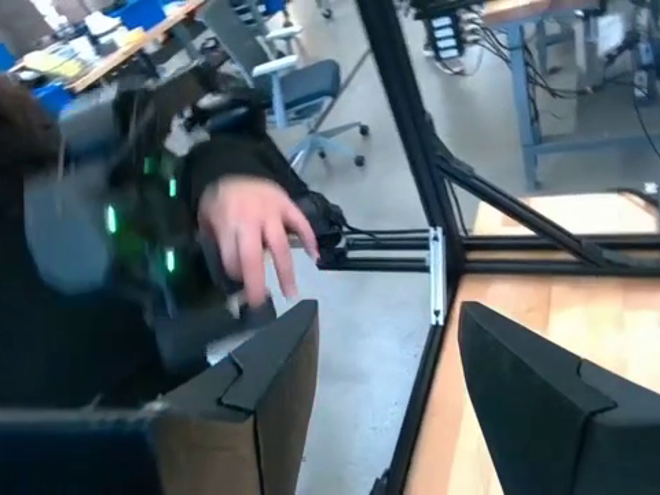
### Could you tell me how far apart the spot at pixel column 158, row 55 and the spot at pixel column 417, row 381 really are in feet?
13.5 feet

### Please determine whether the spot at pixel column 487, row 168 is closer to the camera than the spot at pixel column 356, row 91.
yep

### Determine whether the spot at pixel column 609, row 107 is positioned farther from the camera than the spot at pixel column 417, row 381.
yep

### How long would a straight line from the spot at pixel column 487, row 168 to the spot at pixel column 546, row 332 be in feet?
5.9 feet

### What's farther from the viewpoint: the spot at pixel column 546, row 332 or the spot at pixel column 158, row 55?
the spot at pixel column 158, row 55

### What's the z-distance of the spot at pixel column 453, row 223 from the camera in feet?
2.3 feet

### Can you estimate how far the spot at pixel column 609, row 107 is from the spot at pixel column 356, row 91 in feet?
7.3 feet

